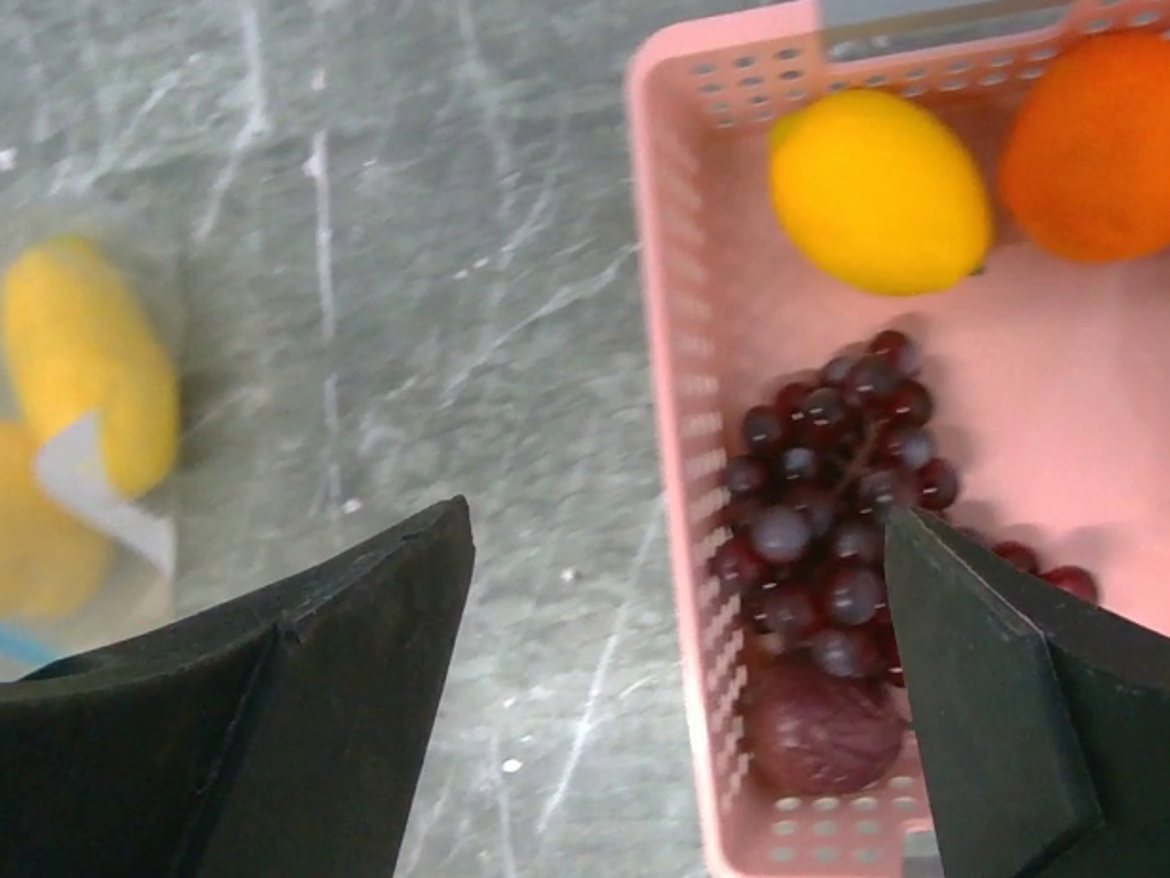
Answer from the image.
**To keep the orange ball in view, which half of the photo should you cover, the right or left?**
left

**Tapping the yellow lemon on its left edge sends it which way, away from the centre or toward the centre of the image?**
away from the centre

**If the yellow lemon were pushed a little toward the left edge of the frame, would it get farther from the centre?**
no

